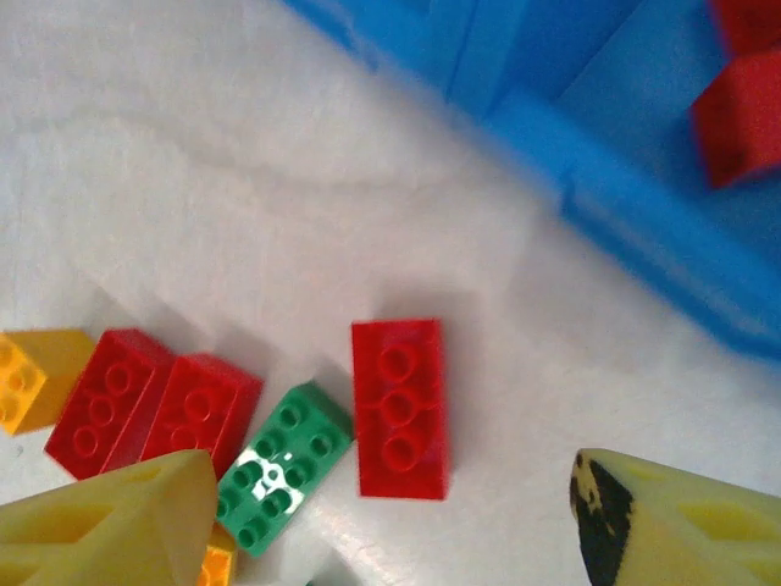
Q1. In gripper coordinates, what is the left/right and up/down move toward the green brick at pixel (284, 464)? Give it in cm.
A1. 4.1 cm to the left, 6.9 cm down.

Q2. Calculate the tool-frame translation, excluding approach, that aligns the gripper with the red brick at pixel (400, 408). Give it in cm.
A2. 0.4 cm to the right, 4.2 cm down.

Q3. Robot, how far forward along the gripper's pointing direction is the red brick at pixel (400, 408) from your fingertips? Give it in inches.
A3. About 2.8 in.

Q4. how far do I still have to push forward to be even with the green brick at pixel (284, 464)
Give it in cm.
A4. About 7.0 cm.

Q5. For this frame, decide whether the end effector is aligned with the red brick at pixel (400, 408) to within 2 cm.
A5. No.

